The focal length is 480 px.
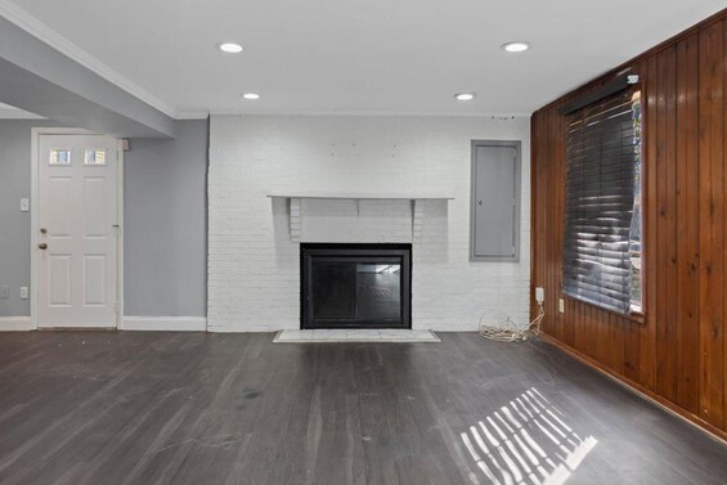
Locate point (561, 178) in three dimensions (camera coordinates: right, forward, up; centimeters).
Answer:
(180, 434, 58)

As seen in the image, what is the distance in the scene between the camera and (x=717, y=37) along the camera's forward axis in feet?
8.49

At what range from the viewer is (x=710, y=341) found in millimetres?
2613

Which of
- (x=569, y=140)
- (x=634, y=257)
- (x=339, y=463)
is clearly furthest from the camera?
(x=569, y=140)

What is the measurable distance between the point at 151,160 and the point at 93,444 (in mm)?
3267

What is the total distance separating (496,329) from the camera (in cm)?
495

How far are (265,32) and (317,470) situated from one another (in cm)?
244

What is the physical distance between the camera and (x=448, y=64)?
344 cm

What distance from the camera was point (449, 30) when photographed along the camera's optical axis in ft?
9.25

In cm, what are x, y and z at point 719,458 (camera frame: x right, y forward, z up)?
(173, 232, -105)

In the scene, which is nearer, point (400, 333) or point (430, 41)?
point (430, 41)

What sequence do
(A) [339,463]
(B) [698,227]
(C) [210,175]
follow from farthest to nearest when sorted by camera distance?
(C) [210,175] → (B) [698,227] → (A) [339,463]

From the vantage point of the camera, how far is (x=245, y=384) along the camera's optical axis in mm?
3405

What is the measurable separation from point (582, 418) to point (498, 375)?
0.86 m

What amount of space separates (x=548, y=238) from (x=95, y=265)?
4.64m

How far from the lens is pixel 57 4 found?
2.49 m

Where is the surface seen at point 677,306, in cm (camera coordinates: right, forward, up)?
(189, 287, -39)

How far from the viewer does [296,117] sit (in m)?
4.94

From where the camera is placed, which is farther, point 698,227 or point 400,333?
point 400,333

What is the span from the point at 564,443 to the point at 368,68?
2.75 meters

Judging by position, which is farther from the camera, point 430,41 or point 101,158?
point 101,158

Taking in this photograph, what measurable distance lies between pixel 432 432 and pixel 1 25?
314 cm

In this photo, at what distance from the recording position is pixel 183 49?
3142 millimetres
